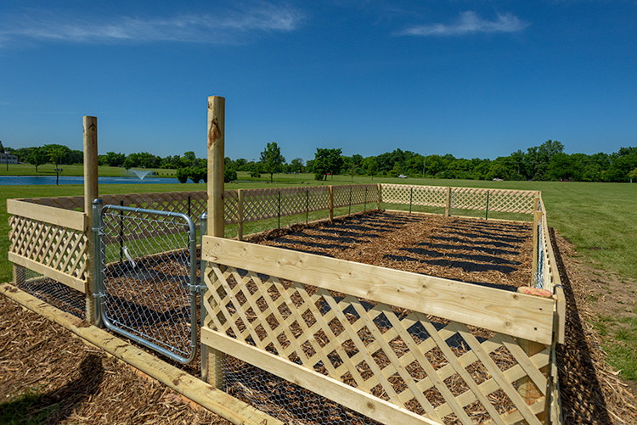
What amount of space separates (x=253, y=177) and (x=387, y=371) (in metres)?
63.0

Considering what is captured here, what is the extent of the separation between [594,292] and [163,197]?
24.8 ft

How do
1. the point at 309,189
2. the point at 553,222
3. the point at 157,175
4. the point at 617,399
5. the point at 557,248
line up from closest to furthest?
the point at 617,399, the point at 557,248, the point at 309,189, the point at 553,222, the point at 157,175

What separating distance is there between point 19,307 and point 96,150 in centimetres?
203

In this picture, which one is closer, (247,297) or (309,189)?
(247,297)

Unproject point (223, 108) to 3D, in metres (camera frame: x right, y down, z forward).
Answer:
(-0.69, -0.76, 2.51)

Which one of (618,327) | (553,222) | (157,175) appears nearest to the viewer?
(618,327)

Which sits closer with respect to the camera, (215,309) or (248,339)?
(215,309)

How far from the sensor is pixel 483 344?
1533 mm

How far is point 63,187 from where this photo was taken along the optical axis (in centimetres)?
2591

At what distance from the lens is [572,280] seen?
229 inches

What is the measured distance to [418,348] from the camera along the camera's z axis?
5.50 ft

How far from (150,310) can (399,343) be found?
9.05 feet

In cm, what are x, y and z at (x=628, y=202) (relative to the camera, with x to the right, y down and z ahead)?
(1907, -63, 2119)

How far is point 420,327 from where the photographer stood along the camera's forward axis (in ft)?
12.9

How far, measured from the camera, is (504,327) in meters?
1.44

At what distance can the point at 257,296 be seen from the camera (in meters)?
2.30

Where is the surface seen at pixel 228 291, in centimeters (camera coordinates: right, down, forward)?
(-61, 54, 235)

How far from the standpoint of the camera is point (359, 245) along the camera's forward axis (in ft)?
26.4

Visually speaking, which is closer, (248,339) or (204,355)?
(204,355)

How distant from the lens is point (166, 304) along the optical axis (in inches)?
161

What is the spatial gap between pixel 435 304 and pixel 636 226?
14664mm

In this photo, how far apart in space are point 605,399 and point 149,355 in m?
3.73
